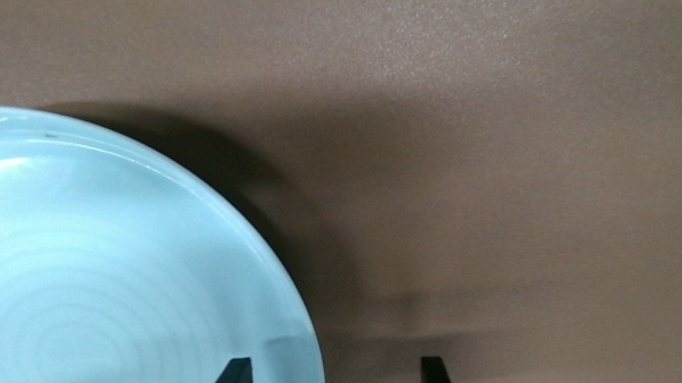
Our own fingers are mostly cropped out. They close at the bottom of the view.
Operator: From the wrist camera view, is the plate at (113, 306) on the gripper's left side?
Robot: yes
